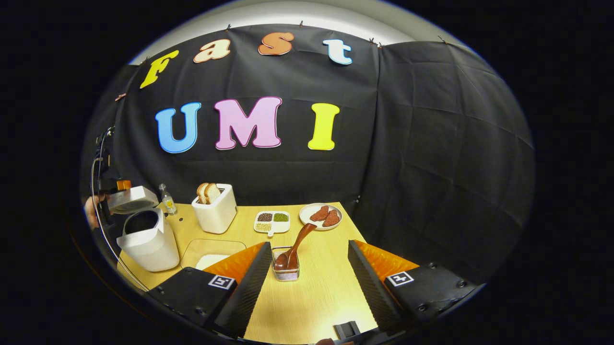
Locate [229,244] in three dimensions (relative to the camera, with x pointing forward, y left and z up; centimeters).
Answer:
(39.0, 24.1, -24.0)

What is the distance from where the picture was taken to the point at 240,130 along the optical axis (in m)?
0.725

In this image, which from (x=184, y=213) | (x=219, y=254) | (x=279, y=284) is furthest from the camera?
(x=184, y=213)

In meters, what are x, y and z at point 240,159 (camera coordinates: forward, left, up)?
(0.783, 0.363, 0.099)

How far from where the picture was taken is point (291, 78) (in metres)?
0.685

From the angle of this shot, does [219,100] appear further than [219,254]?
Yes

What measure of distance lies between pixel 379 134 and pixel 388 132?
0.212 feet

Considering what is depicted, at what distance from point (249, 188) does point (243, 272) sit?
0.818 m

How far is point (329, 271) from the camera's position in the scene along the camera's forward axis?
39.0cm

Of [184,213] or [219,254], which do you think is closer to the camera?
[219,254]

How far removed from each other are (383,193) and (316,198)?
42.6 centimetres

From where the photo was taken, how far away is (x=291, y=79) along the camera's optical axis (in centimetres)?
68.6

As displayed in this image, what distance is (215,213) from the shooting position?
50.4cm

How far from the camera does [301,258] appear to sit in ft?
1.472

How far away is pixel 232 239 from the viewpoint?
1.689 ft

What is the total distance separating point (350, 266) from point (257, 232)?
1.283ft

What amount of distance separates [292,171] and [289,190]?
0.133 meters

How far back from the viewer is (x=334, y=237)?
0.552 m

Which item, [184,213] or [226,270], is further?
[184,213]

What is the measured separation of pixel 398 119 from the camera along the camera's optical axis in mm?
733

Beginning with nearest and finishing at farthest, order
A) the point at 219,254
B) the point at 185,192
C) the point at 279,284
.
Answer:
the point at 279,284 → the point at 219,254 → the point at 185,192

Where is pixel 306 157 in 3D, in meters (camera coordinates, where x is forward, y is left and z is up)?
(0.862, 0.002, 0.115)

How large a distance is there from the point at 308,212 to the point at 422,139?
28.76 inches
